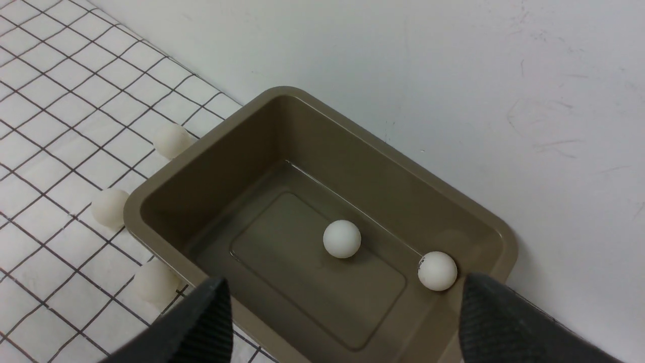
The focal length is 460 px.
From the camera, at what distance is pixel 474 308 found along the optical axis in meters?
0.109

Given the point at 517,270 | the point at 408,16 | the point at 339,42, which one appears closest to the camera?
the point at 408,16

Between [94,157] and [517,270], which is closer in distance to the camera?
[517,270]

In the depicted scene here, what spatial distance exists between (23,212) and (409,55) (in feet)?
1.394

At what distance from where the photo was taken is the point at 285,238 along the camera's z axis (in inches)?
19.81

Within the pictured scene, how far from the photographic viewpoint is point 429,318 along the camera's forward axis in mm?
464

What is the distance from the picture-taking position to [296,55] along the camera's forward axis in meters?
0.480

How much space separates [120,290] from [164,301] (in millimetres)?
45

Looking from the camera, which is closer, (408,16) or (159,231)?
(408,16)

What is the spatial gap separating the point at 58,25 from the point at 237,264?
0.460 metres

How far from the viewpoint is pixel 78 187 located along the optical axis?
0.508m

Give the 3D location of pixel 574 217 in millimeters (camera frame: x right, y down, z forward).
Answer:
(206, 23, 392)

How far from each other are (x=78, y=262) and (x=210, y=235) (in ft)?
0.422

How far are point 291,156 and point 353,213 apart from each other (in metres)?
0.104

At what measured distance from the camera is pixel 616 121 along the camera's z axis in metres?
0.318

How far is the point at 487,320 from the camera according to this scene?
0.102m

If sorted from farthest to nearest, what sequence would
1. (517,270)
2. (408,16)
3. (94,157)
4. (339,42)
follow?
1. (94,157)
2. (517,270)
3. (339,42)
4. (408,16)

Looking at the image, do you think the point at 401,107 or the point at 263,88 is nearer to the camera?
the point at 401,107

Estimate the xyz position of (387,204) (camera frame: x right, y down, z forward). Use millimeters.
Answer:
(60, 16, 505)

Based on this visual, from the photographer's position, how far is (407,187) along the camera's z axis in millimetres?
474

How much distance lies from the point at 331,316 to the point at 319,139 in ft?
0.628

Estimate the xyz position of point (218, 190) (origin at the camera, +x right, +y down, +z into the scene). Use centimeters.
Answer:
(-12.2, 0.0, 49.2)

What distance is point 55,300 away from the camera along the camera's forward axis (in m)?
0.436
